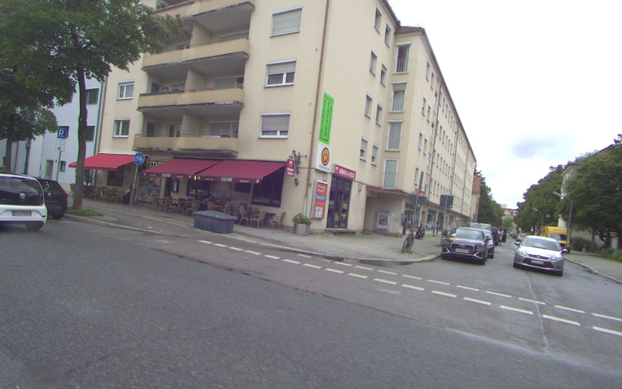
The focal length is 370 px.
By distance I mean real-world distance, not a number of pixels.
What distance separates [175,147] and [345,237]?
12.2 m

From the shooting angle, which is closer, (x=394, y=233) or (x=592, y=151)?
(x=394, y=233)

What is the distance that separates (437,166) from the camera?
37.4 m

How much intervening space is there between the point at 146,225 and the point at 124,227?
106 cm

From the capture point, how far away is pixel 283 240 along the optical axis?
14.8 metres

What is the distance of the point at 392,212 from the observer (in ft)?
86.6

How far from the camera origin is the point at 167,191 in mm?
24421

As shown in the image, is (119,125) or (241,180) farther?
(119,125)

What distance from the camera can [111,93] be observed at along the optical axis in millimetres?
27694

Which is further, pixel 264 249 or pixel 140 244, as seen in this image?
pixel 264 249

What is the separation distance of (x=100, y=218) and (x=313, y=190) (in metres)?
9.51

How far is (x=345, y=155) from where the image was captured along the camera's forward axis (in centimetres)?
2134

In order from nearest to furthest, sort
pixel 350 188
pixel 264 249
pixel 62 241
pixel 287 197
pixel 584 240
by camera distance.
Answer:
pixel 62 241 < pixel 264 249 < pixel 287 197 < pixel 350 188 < pixel 584 240

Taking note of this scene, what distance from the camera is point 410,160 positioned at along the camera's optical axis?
27074mm

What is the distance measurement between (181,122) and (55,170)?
46.6ft

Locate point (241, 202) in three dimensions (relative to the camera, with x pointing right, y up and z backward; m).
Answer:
(-3.95, -0.45, -20.53)

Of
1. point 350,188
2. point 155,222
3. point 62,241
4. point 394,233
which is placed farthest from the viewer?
point 394,233

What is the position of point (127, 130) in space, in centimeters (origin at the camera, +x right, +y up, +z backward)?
(-1390, 463, -2737)

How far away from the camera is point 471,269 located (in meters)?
13.8

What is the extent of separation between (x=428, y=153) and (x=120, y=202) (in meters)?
25.2

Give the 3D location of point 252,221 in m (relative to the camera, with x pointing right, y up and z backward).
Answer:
(-2.89, -1.27, -17.93)

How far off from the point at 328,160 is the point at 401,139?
9570 mm

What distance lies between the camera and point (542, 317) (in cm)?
714
